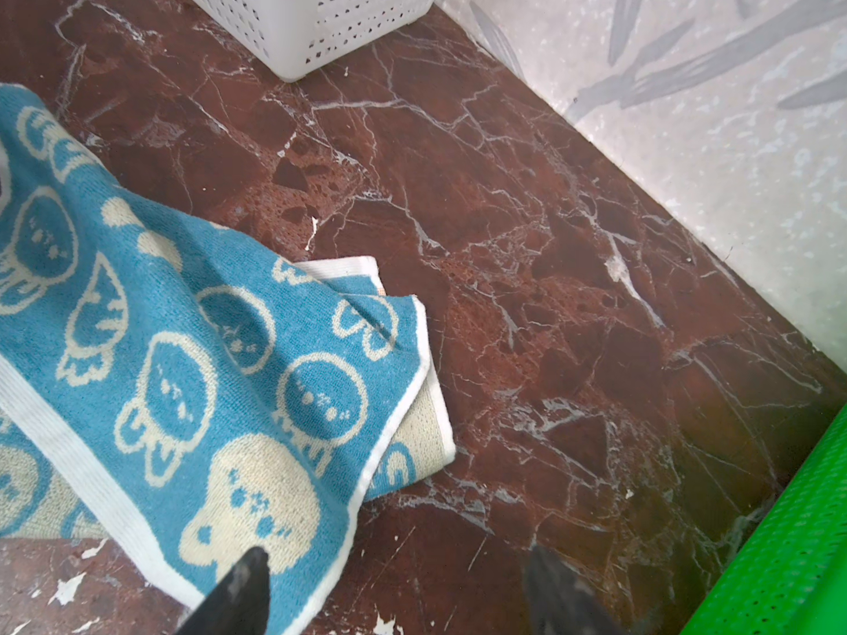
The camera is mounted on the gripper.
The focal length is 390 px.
<question>Select right or left: which side of the green basket located at (769, 629) is the gripper on in the image?
a) right
b) left</question>
<answer>b)</answer>
<question>Which way must the white perforated basket located at (298, 28) move, left or right in the image, to line up with the gripper?
a) left
b) right</question>
<answer>b)</answer>
<question>Hey, can you tell me whether the blue rabbit towel located at (209, 388) is closer to the camera or farther from it than the white perforated basket located at (298, 28)?
a) farther
b) closer</question>
<answer>b)</answer>
<question>For the white perforated basket located at (298, 28) to reach the green basket located at (769, 629), which vertical direction in the image does it need to move?
a) up
b) down</question>
<answer>b)</answer>
